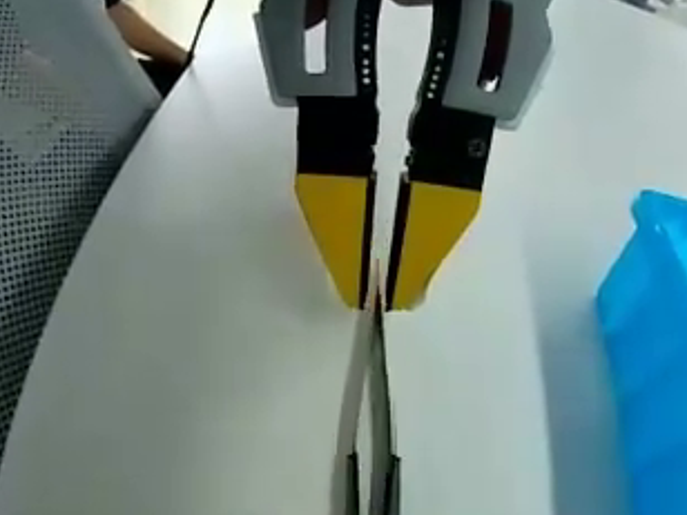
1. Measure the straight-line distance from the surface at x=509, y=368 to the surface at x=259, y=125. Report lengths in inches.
6.9 inches
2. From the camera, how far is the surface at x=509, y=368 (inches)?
6.0 inches
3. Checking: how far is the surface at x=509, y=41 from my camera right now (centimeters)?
11.2 centimeters
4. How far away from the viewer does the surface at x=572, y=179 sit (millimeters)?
229 millimeters
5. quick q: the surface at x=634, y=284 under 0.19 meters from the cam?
Yes
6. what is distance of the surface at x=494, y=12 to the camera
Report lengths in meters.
0.110 meters
